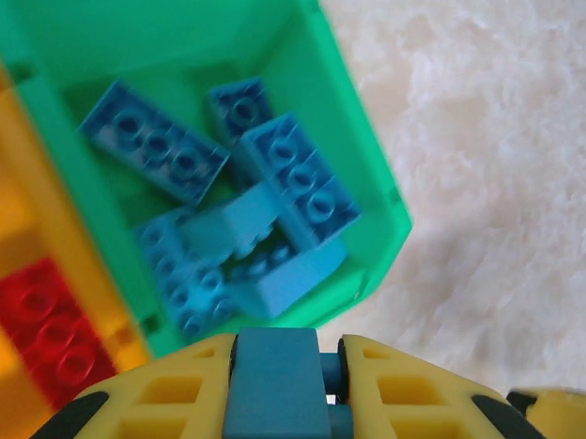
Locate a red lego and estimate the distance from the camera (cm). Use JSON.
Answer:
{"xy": [48, 335], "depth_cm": 15.7}

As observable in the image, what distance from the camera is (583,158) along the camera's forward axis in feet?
1.182

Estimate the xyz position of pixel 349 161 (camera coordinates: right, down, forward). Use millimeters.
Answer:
(26, -27, 173)

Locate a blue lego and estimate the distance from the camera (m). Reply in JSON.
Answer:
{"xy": [273, 395], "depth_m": 0.067}

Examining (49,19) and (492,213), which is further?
(492,213)

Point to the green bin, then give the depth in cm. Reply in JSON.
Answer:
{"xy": [381, 194], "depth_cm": 16.7}

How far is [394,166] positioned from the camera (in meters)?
0.267

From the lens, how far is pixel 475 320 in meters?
0.291

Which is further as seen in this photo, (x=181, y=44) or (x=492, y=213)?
(x=492, y=213)

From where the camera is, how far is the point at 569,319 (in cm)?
33.8

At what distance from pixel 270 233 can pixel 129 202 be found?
7.6cm

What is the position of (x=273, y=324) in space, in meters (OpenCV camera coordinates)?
(-0.009, 0.050, 0.176)

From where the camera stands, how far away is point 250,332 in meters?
0.084

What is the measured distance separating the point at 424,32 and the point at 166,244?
25.0 cm

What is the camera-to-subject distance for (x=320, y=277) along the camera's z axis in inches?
7.54

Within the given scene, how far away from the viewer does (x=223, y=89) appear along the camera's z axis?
7.62 inches

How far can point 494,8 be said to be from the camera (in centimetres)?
31.9

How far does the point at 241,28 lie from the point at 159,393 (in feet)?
0.627

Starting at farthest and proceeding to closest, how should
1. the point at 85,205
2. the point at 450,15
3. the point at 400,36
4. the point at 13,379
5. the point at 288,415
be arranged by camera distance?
1. the point at 450,15
2. the point at 400,36
3. the point at 13,379
4. the point at 85,205
5. the point at 288,415

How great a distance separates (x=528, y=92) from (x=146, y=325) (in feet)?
1.202
